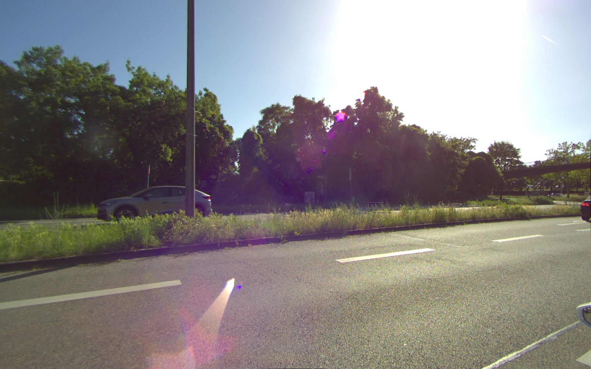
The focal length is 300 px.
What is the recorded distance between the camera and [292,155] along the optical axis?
31.2 metres

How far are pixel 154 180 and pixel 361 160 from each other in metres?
24.7

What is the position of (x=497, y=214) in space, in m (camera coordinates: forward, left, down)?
(15.56, -10.27, 1.39)

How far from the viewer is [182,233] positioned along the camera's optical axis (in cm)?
706

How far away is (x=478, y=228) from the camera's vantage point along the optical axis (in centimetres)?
1168

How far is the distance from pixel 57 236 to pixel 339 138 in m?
34.3

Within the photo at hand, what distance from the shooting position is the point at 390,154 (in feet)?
121

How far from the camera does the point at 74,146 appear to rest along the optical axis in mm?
20282

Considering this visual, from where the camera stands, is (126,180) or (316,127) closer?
(126,180)

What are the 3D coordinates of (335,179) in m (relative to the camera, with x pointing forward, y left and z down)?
(34.50, -4.32, -0.77)

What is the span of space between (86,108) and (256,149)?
14248 mm

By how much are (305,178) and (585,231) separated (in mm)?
23576

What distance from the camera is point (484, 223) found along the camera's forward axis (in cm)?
1323

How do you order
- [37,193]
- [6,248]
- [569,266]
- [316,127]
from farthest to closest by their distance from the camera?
[316,127] > [37,193] > [569,266] > [6,248]

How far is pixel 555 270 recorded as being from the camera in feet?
19.3

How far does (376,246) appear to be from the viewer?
771cm

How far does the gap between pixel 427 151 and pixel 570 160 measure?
29435mm

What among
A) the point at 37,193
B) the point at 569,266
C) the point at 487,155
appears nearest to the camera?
the point at 569,266

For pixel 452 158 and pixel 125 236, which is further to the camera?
pixel 452 158

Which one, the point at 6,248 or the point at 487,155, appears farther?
the point at 487,155

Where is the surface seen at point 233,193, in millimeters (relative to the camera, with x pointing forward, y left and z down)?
(29775, 6326, 631)

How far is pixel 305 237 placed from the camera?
339 inches

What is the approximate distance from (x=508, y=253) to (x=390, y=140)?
3360cm
